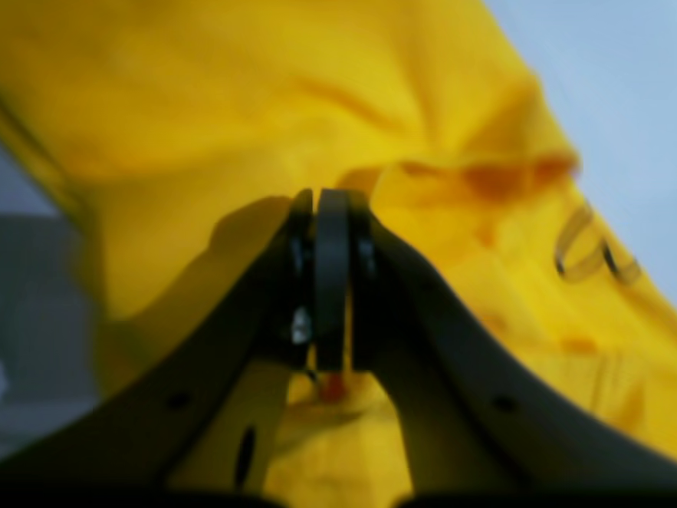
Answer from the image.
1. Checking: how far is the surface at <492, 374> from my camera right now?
Depth: 0.062 m.
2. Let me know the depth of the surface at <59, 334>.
About 0.133 m.
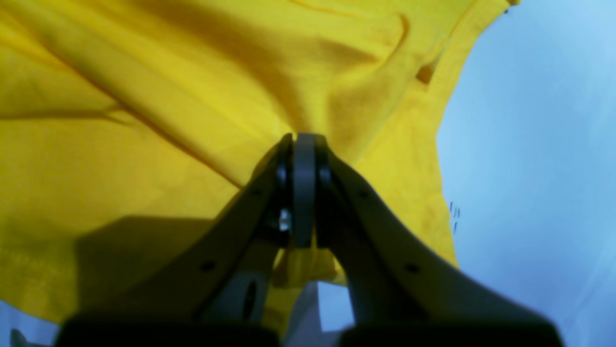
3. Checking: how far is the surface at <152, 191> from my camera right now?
Depth: 0.106 m.
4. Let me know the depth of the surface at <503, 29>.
About 0.151 m.
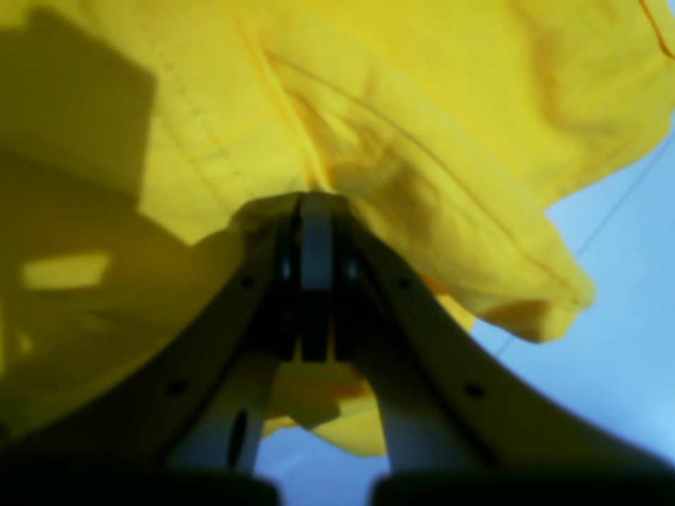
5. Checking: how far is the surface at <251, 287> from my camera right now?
Depth: 0.081 m.
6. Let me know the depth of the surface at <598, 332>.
About 0.193 m.
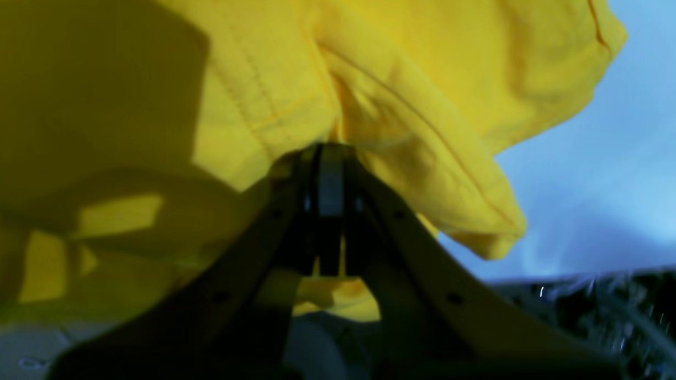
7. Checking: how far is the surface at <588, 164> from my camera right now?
Depth: 0.194 m.
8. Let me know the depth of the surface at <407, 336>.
About 0.069 m.
